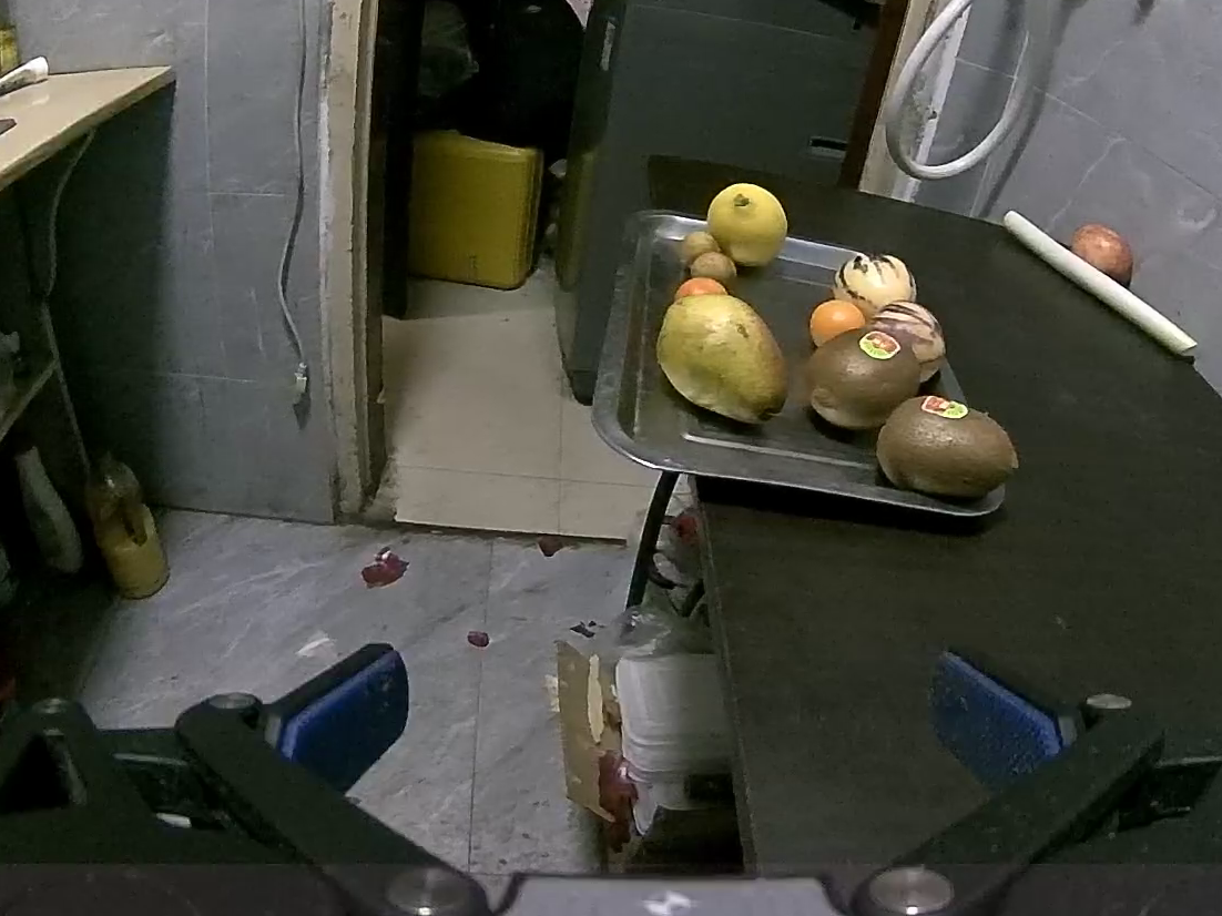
Can I get the width of the yellow round fruit at pixel column 745, row 216? Reply in plain English.
Answer:
Somewhere near 50 millimetres.
How far into the scene is the yellow round fruit at pixel column 745, row 216, counting from the camera? Reply in plain English.
Answer:
Somewhere near 533 millimetres.
Could you estimate how far the metal tray at pixel column 647, row 421 is from the camera? Reply in plain English.
Answer:
Approximately 405 millimetres.
